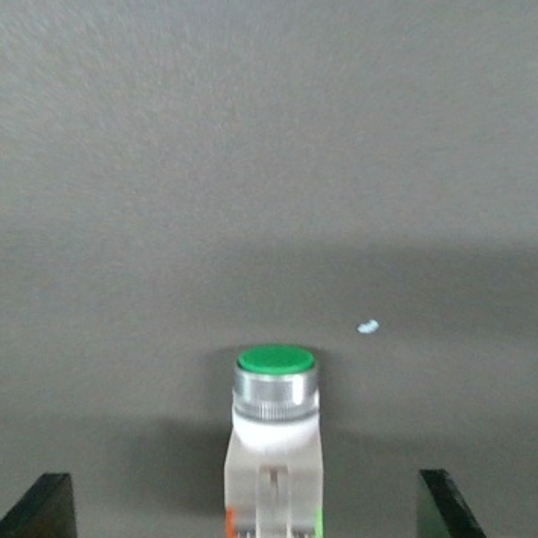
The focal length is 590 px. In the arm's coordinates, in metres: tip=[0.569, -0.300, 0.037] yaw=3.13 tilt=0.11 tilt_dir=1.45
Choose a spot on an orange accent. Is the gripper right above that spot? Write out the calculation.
Orange accent: at (231, 517)
Going straight down, the gripper lands at: (252, 480)
Gap right in the image: about -0.007 m
Gap up in the image: about -0.012 m
Image right, in the arm's axes = (cos(yaw), sin(yaw)) = (cos(3.13), sin(3.13)) = (-1.000, 0.012)
Image up, in the arm's axes = (-sin(yaw), cos(yaw)) = (-0.012, -1.000)
Move = gap right * image right + gap up * image up = -0.007 * (-1.000, 0.012) + (-0.012) * (-0.012, -1.000) = (0.007, 0.012) m
New position = tip + move = (0.569, -0.300) + (0.007, 0.012) = (0.576, -0.288) m
Distance to move = sqrt(0.007^2 + 0.012^2) = 0.014 m
Lined up (within 0.02 m)? 0.014 < 0.02, so yes
